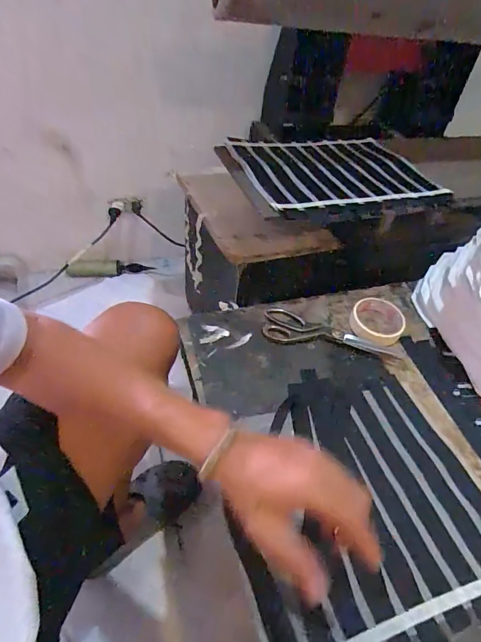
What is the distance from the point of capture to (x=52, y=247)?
1250 millimetres

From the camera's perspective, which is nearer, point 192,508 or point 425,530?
point 425,530

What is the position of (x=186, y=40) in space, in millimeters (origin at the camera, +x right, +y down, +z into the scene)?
(-123, -642, 891)

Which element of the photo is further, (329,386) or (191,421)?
(329,386)

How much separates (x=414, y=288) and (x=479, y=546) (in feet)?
1.38

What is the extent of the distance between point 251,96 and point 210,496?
0.94m

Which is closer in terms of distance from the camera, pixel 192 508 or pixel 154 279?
pixel 192 508

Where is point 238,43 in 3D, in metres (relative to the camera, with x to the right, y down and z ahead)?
(-0.004, -0.572, 0.803)

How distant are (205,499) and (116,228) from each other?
2.823 feet

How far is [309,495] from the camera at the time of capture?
12.07 inches

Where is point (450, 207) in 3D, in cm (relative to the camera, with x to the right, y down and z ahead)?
(35.9, -19.4, 66.6)

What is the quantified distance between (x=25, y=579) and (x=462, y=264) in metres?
0.71

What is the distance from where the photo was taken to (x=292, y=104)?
3.084ft

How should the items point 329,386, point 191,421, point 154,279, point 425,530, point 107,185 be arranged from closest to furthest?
point 191,421, point 425,530, point 329,386, point 107,185, point 154,279

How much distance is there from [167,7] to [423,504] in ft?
3.31

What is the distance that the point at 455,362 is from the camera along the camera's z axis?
631 mm

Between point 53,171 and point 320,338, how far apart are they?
933mm

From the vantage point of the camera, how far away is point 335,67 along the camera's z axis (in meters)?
0.72

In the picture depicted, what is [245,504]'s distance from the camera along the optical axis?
12.34 inches

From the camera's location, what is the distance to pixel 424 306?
692 mm

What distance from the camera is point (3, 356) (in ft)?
1.10

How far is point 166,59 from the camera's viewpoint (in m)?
0.93

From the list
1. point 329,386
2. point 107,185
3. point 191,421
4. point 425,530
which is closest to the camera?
point 191,421
